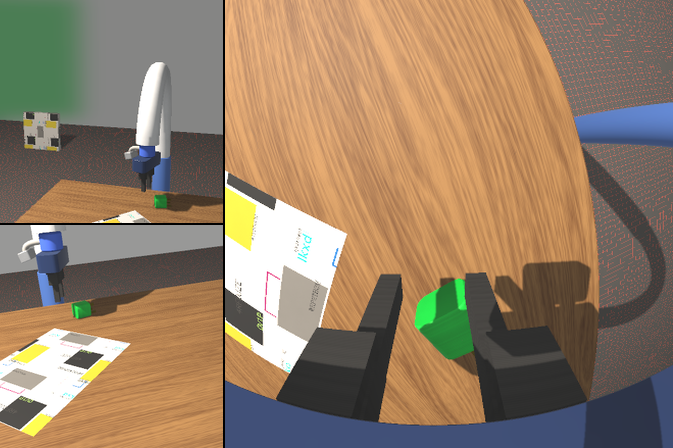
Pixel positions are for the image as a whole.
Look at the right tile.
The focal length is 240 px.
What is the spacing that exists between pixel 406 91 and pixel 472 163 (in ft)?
0.20

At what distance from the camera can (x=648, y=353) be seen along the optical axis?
1.36 m

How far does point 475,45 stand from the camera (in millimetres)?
127

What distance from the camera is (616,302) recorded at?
1.16 m

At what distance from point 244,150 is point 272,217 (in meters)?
0.06

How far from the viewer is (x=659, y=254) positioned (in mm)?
1083

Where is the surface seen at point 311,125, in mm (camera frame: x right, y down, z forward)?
(-91, -66, 137)

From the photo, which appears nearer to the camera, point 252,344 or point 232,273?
point 232,273

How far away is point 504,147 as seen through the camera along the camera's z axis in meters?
0.15

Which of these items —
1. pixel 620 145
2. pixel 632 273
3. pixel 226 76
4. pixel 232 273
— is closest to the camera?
pixel 226 76

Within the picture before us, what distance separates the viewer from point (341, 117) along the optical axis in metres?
0.14

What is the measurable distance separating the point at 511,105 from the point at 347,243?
0.14 m

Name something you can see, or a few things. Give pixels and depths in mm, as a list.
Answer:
- charger [445,319]: 139 mm

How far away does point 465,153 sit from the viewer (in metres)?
0.15

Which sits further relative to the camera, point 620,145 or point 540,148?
point 620,145

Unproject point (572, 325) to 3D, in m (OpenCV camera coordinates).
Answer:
(0.115, 0.093, 0.192)

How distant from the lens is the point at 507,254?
16.8cm

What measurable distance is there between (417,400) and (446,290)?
160mm
